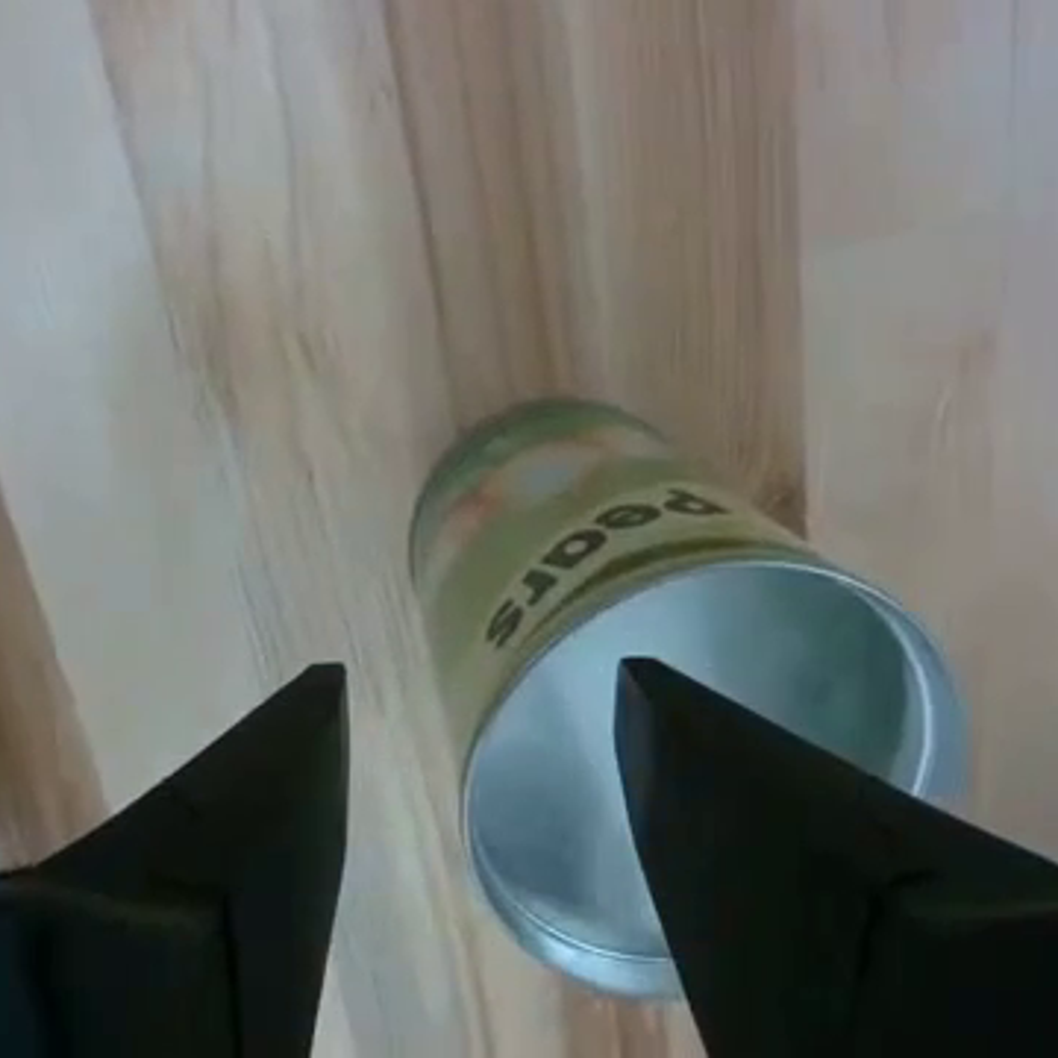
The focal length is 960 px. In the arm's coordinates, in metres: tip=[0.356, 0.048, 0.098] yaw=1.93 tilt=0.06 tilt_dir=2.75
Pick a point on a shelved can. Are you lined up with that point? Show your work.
Shelved can: at (598, 559)
Where the gripper would land: (458, 619)
Error right in the image ≈ 0.017 m
Error up in the image ≈ 0.011 m
Image right, in the arm's axes = (cos(yaw), sin(yaw)) = (cos(1.93), sin(1.93)) = (-0.352, 0.936)
Image up, in the arm's axes = (-sin(yaw), cos(yaw)) = (-0.936, -0.352)
Move = error right × image right + error up × image up = 0.017 × (-0.352, 0.936) + 0.011 × (-0.936, -0.352) = (-0.016, 0.012) m
Target = tip + move = (0.356, 0.048) + (-0.016, 0.012) = (0.340, 0.060) m
Length of the move = √((-0.016)² + 0.012²) = 0.02000 m
Lined up (within 0.02 m)? 0.02000 ≥ 0.02, so no
